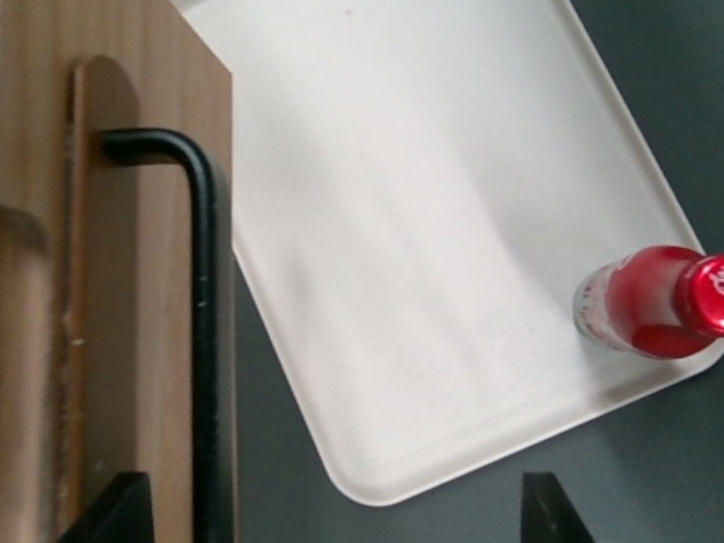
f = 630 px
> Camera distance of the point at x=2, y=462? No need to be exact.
around 13 cm
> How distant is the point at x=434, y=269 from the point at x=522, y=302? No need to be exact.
around 6 cm
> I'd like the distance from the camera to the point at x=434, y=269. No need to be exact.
around 41 cm
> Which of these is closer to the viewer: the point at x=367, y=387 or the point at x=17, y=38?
the point at x=17, y=38
